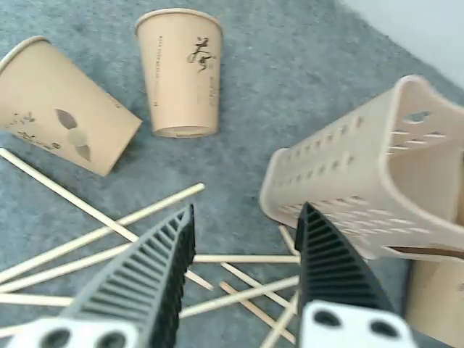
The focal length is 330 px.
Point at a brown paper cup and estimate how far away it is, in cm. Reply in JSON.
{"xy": [54, 108], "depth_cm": 21.5}
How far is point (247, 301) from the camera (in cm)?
28.9
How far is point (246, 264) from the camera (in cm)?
29.4
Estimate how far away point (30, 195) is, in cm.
25.4
